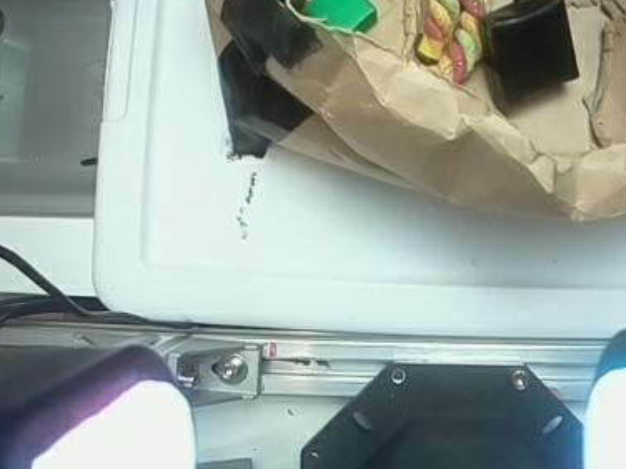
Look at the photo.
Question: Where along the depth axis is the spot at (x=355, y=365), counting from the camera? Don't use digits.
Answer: twenty-nine centimetres

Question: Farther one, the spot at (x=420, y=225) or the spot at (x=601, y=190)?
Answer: the spot at (x=420, y=225)

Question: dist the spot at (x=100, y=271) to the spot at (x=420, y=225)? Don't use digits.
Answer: eighteen centimetres

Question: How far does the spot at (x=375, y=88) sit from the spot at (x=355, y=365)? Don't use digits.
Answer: seventeen centimetres

